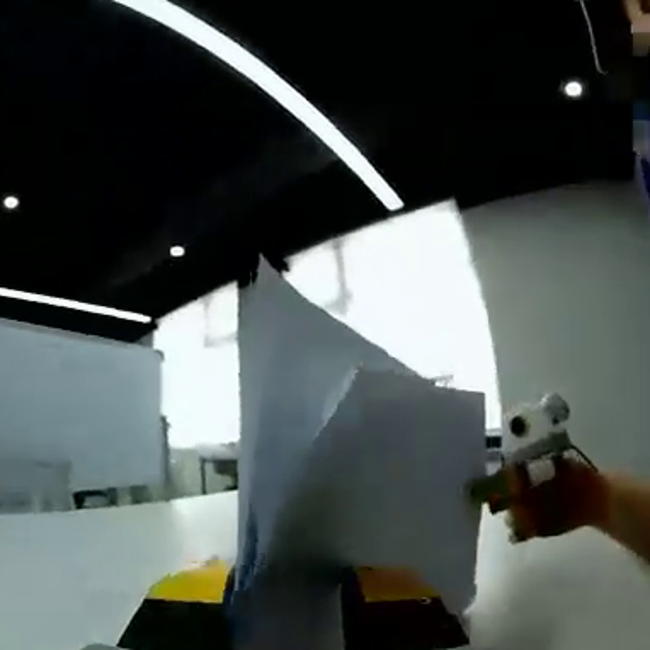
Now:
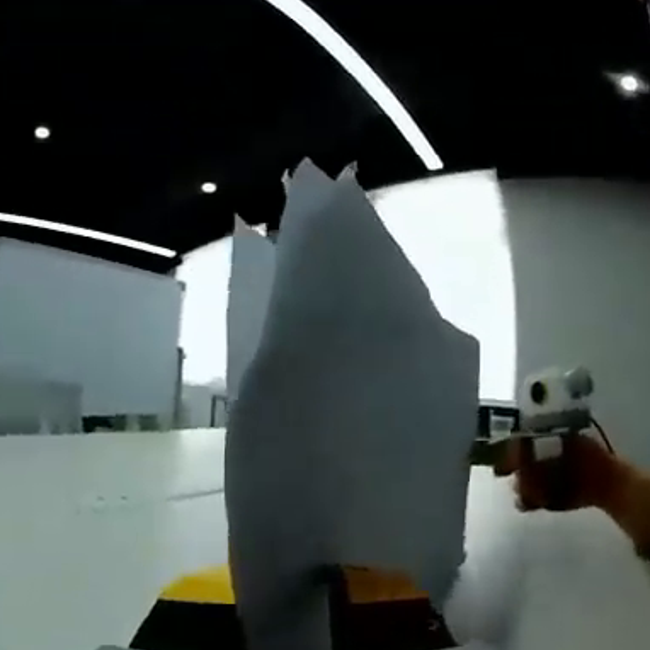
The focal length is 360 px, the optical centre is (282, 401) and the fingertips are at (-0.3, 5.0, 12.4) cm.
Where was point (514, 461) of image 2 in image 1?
[513, 490]
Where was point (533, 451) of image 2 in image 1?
[528, 477]
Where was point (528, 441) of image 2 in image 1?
[522, 468]
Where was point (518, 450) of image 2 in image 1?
[515, 477]
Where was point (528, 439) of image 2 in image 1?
[522, 466]
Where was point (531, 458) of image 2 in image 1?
[527, 485]
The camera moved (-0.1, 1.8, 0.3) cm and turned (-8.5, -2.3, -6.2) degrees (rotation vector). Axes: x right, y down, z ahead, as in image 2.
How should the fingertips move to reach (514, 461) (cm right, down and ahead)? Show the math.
Match in image 1: (513, 490)
Lens distortion: too large to triangulate
Depth ≈ 26.5 cm
Right of the camera ≈ 20.4 cm
Down from the camera ≈ 5.3 cm
Offset = (right, down, depth) - fingertips = (20.4, 5.3, 26.5) - (-0.3, 5.0, 12.4) = (20.7, 0.3, 14.1) cm
Is that point where the fingertips would close? no
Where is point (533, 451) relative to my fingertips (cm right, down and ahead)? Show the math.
Match in image 1: (528, 477)
Lens distortion: too large to triangulate
Depth ≈ 26.6 cm
Right of the camera ≈ 22.8 cm
Down from the camera ≈ 4.5 cm
Offset = (right, down, depth) - fingertips = (22.8, 4.5, 26.6) - (-0.3, 5.0, 12.4) = (23.1, -0.5, 14.2) cm
Is that point where the fingertips would close? no
